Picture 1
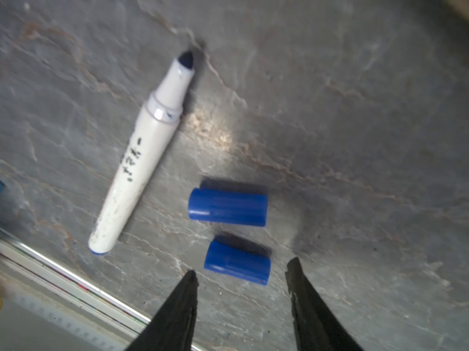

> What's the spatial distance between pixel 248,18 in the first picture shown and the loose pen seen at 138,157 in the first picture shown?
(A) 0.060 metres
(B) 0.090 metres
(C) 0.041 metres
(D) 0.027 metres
A
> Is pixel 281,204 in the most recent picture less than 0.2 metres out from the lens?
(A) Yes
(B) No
A
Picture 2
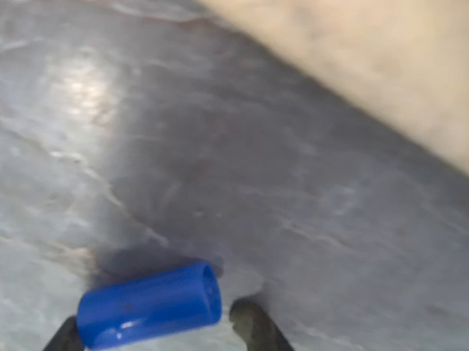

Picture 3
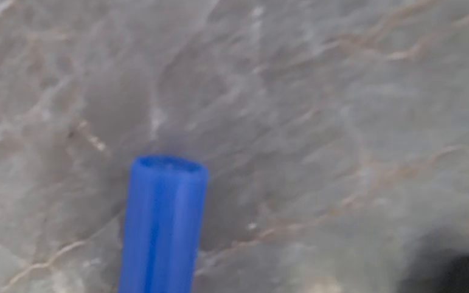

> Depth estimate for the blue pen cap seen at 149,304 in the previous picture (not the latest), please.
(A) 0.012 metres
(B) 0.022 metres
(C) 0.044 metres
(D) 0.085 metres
D
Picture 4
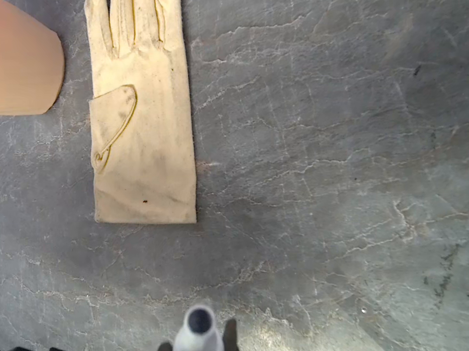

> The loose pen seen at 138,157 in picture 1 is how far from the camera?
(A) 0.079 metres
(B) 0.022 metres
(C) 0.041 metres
A
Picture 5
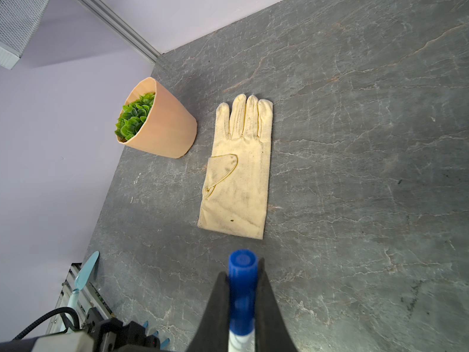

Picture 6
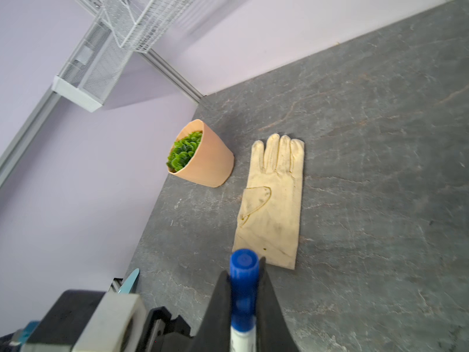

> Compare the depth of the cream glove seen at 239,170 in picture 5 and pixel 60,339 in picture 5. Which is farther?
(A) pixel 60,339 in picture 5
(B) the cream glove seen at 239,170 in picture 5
B
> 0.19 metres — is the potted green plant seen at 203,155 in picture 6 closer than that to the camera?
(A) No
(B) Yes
A
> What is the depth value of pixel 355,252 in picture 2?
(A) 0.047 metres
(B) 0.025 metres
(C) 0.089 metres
C
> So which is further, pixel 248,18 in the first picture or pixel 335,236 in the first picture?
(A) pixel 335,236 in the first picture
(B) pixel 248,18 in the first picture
A
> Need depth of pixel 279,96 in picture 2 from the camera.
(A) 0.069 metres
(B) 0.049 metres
A
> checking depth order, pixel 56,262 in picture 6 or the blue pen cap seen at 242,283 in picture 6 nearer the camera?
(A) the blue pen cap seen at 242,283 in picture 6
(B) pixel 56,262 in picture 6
A
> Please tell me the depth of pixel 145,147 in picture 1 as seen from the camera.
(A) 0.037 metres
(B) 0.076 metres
B
